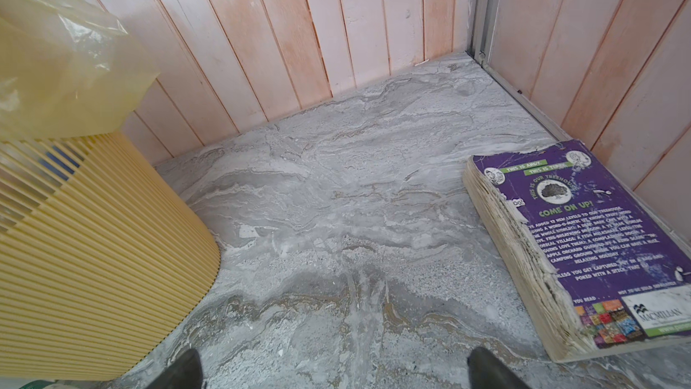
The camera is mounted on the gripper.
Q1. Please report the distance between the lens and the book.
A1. about 22.7cm

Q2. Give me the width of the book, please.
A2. about 13.5cm

